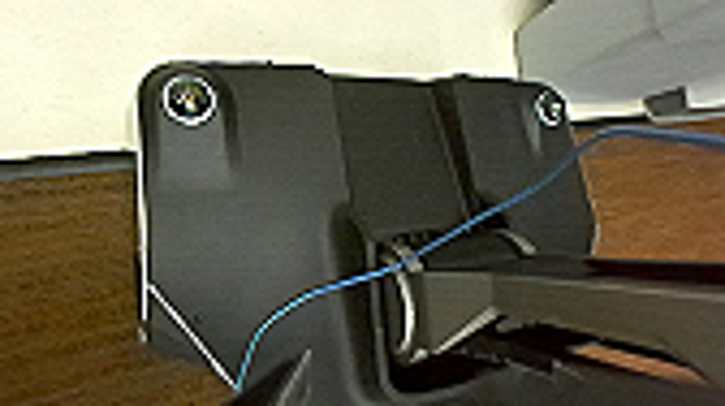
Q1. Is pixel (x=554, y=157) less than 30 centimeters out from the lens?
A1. no

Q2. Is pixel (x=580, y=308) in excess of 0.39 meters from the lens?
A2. no

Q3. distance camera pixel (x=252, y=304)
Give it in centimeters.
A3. about 40.8 centimeters

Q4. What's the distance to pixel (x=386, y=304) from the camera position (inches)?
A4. about 15.9 inches

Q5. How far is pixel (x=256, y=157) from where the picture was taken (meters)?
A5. about 0.449 meters

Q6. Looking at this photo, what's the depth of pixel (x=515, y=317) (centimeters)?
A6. about 30.6 centimeters

